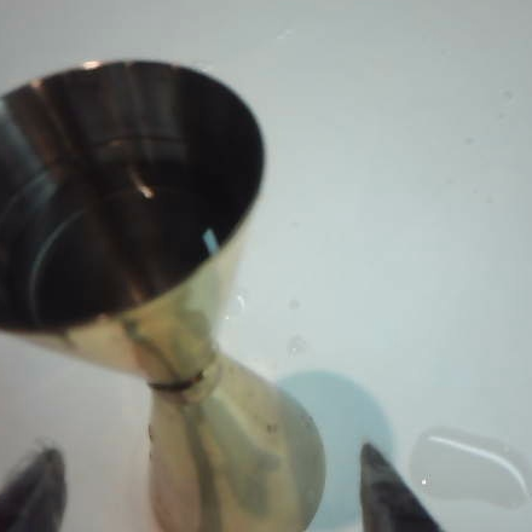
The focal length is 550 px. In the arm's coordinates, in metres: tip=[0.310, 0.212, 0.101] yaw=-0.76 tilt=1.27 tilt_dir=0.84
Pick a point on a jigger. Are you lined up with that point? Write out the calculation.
Jigger: at (114, 279)
Where the gripper would land if it went straight down: (213, 454)
Offset right in the picture ~ -0.013 m
Offset up in the picture ~ 0.018 m
Picture right, in the arm's axes = (cos(yaw), sin(yaw)) = (cos(-0.76), sin(-0.76)) = (0.725, -0.689)
Picture up, in the arm's axes = (-sin(yaw), cos(yaw)) = (0.689, 0.725)
Move = offset right * picture right + offset up * picture up = -0.013 * (0.725, -0.689) + 0.018 * (0.689, 0.725) = (0.003, 0.022) m
Target = tip + move = (0.310, 0.212) + (0.003, 0.022) = (0.313, 0.234) m
Distance to move = sqrt(0.003**2 + 0.022**2) = 0.022 m
Lined up (within 0.02 m)? 0.022 >= 0.02, so no
